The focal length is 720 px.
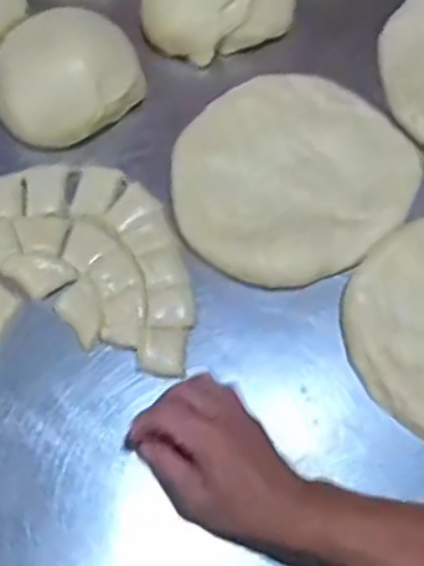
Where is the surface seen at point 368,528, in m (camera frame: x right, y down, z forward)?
(0.096, 0.151, 0.438)

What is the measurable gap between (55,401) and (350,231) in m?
0.275

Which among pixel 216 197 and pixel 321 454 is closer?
pixel 321 454

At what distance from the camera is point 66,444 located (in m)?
0.522

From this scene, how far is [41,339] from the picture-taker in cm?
55.0

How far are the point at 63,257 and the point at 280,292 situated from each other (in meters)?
0.179

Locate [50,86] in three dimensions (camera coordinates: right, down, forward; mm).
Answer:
(-134, -160, 597)

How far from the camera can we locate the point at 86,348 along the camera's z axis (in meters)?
0.553

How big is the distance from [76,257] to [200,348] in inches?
4.90

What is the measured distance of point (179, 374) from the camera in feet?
1.828

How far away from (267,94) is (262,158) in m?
0.063

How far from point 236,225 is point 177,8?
21.1 cm

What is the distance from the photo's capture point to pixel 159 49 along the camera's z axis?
678mm

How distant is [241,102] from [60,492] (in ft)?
1.181

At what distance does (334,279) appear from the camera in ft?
1.966

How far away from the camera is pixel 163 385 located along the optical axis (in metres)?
0.549

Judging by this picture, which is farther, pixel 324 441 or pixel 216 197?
pixel 216 197

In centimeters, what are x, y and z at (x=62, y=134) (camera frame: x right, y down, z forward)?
(-12.8, -12.4, 61.3)

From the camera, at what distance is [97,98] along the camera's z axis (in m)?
0.609

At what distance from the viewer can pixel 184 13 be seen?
66.2 centimetres
